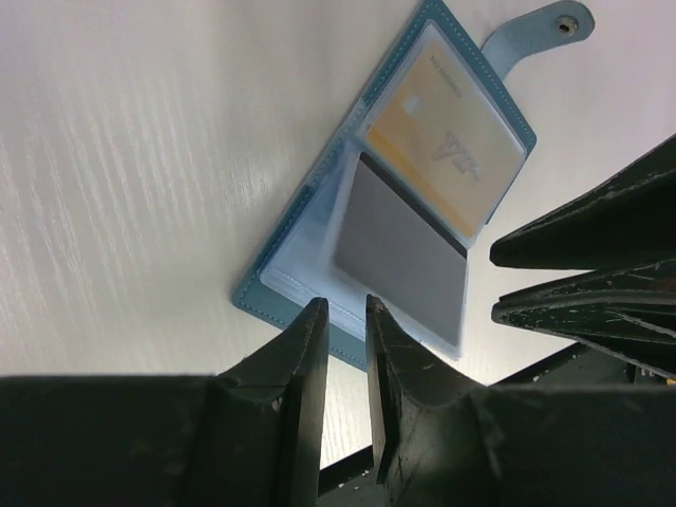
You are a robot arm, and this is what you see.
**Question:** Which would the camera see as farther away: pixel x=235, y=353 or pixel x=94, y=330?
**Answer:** pixel x=235, y=353

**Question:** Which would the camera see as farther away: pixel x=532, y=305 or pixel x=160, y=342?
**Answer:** pixel x=160, y=342

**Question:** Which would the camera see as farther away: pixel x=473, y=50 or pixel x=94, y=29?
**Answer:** pixel x=473, y=50

